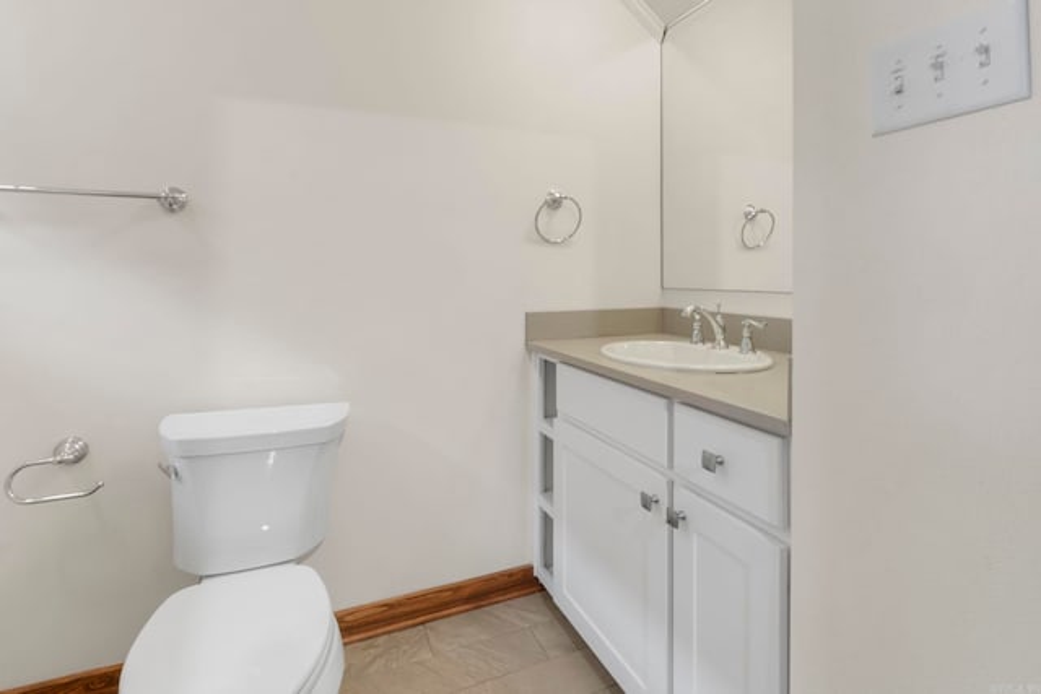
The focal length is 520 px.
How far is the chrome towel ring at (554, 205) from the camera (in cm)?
179.1
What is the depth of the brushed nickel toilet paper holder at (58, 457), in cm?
129.0
